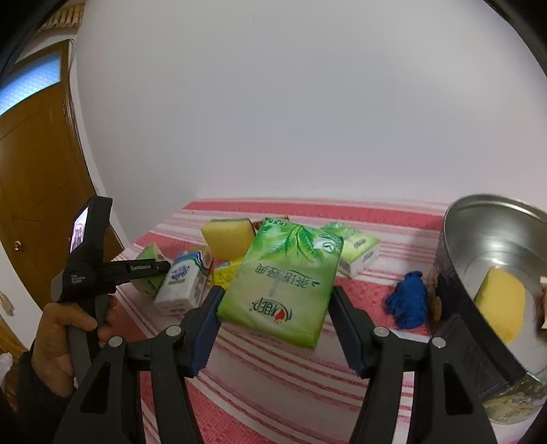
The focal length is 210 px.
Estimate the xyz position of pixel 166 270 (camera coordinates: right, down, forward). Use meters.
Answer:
(-0.148, 0.052, 0.267)

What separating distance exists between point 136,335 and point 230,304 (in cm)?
21.5

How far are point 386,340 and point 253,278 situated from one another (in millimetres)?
70

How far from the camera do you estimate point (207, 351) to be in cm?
7.7

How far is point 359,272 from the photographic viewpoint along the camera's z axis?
0.227m

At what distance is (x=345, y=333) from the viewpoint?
0.082 m

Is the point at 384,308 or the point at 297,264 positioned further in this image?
the point at 384,308

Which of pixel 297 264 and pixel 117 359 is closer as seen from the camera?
pixel 117 359

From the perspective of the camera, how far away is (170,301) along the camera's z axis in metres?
0.218

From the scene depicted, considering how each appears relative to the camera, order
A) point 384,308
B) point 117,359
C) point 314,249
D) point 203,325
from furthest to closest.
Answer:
1. point 384,308
2. point 314,249
3. point 203,325
4. point 117,359

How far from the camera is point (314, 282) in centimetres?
10.3

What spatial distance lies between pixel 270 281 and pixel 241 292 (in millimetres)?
16

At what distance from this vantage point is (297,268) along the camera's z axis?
0.109 metres

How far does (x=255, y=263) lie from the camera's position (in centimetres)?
11.2

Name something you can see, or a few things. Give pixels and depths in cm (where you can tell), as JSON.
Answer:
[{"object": "yellow sponge", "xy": [501, 304]}, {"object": "large green tissue pack", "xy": [284, 273], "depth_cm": 10.7}, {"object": "blue crumpled cloth", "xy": [409, 304]}, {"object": "round metal tin", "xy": [485, 239]}]

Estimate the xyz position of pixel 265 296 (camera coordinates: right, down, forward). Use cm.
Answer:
(-0.3, 3.1, 10.0)

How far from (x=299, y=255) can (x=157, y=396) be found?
0.309 feet

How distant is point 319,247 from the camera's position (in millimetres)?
117
